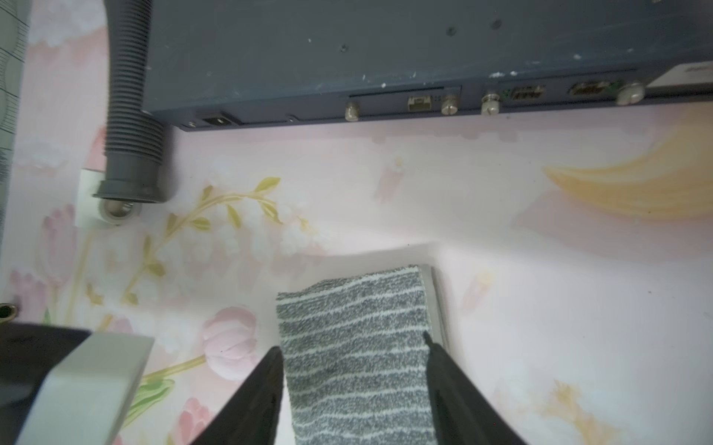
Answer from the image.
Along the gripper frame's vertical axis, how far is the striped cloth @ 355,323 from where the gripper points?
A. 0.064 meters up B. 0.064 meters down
B
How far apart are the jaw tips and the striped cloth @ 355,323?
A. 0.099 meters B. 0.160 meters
A
